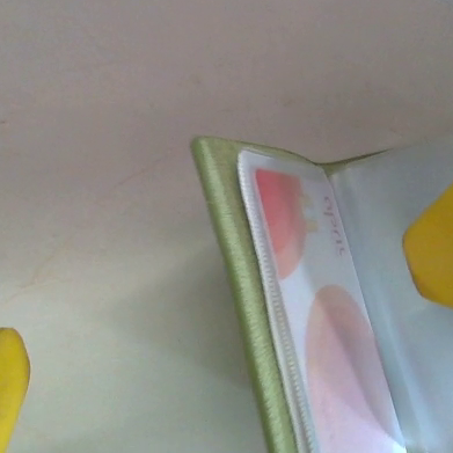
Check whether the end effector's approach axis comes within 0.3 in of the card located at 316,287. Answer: No
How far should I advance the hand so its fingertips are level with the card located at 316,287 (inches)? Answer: 1
